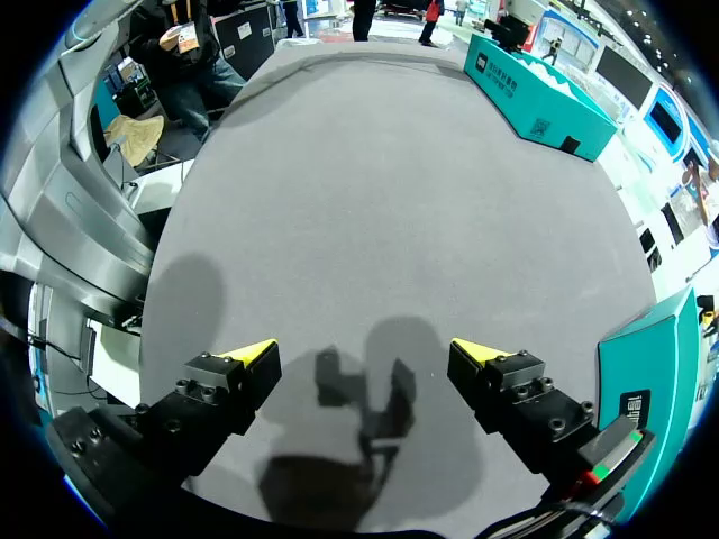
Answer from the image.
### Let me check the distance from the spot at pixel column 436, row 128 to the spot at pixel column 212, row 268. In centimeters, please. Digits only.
39.3

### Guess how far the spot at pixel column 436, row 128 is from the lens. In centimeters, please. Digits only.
34.7

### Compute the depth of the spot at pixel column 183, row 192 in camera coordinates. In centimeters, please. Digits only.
28.9

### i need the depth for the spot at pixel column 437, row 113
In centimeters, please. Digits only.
36.9

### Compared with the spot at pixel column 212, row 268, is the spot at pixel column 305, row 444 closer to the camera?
Yes

